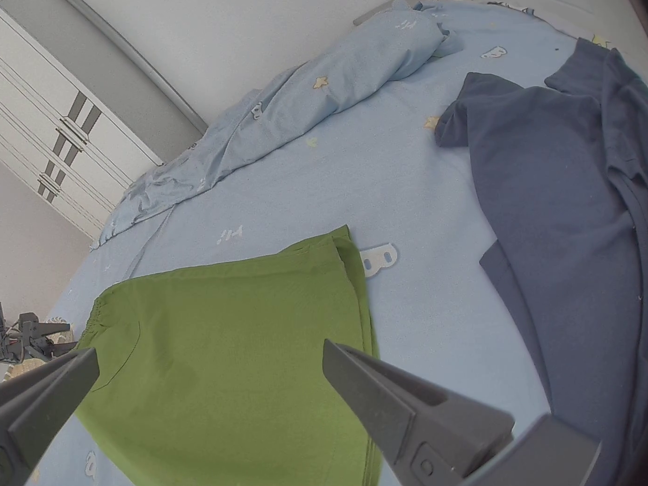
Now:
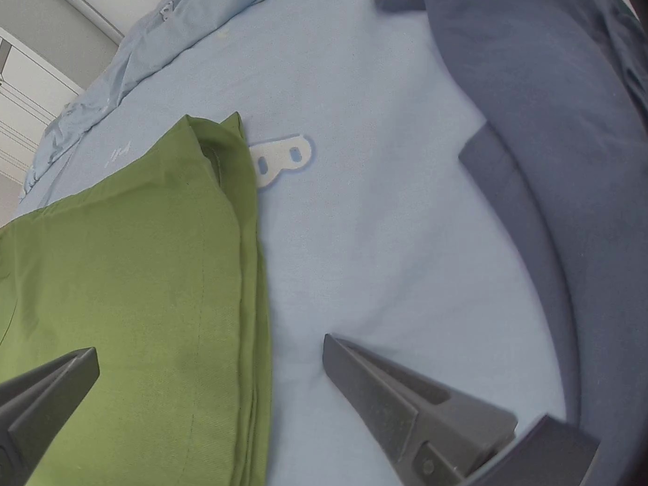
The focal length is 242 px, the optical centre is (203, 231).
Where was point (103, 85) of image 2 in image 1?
[197, 167]
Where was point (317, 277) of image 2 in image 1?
[404, 329]
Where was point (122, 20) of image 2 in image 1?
[198, 99]
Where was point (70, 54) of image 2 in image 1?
[152, 127]
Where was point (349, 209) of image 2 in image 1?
[420, 292]
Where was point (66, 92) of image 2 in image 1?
[145, 161]
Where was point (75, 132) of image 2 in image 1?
[164, 202]
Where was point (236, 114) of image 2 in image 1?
[345, 226]
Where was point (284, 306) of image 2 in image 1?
[387, 345]
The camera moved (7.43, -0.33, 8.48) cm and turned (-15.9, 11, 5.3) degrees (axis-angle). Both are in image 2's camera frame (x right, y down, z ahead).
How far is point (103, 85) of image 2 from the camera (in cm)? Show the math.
Same point in image 1: (197, 167)
Lens distortion: too large to triangulate
Estimated depth ≈ 48.9 cm
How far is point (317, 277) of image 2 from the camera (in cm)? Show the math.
Same point in image 1: (404, 329)
Lens distortion: too large to triangulate
Estimated depth ≈ 8.9 cm
